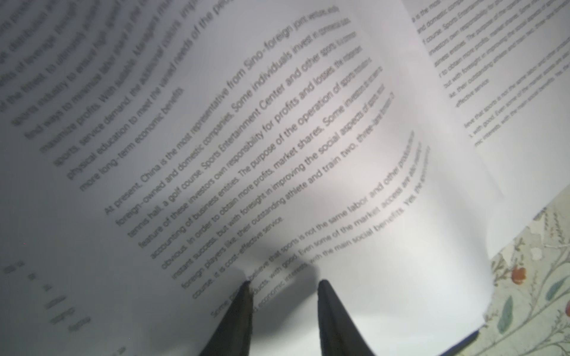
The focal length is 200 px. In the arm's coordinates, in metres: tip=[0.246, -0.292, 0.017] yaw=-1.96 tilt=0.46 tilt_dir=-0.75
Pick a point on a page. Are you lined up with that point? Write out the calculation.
Page: pixel (226, 145)
Going straight down, the gripper lands at: (282, 290)
Gap right in the image ≈ -0.024 m
Gap up in the image ≈ 0.065 m
Image right, in the arm's axes = (cos(yaw), sin(yaw)) = (cos(-1.96), sin(-1.96)) = (-0.379, -0.925)
Image up, in the arm's axes = (-sin(yaw), cos(yaw)) = (0.925, -0.379)
Move = gap right · image right + gap up · image up = -0.024 · (-0.379, -0.925) + 0.065 · (0.925, -0.379) = (0.069, -0.002) m
New position = tip + move = (0.246, -0.292) + (0.069, -0.002) = (0.315, -0.294) m
Length of the move = √(0.069² + (-0.002)²) = 0.069 m
Lined up (within 0.02 m)? 0.069 ≥ 0.02, so no
